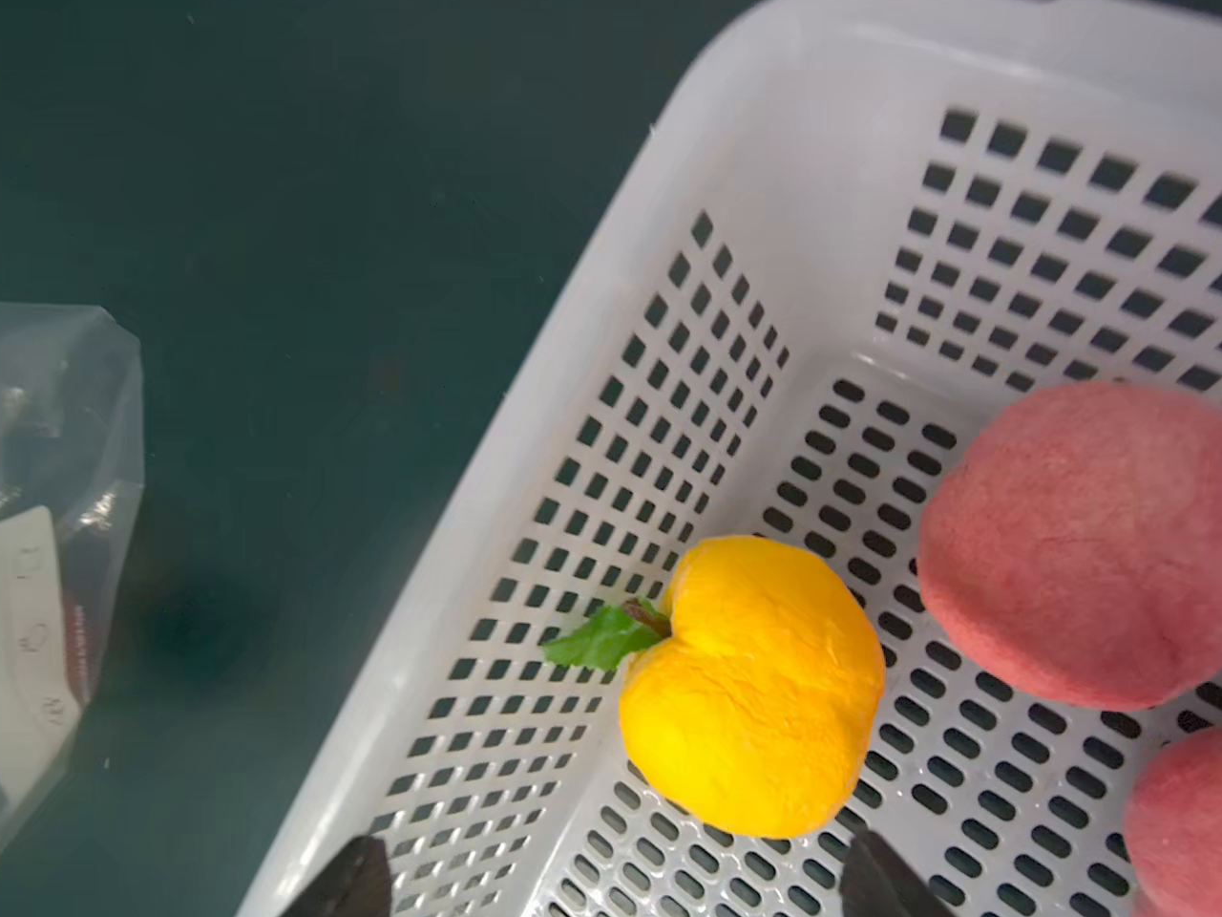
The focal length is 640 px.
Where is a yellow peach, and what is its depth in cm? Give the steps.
Location: (753, 688)
Opposite edges: (637, 654), (872, 723)
Apparent size = √((872 - 637)² + (723 - 654)²) = 245 px
True size ≈ 6.0 cm
Depth = focal length · true size / apparent size = 640 · 6.0 / 245 = 15.7 cm
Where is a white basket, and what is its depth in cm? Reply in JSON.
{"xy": [758, 65], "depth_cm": 13.6}
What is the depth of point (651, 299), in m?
0.150
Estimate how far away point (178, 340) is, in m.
0.333
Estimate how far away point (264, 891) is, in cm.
15.1
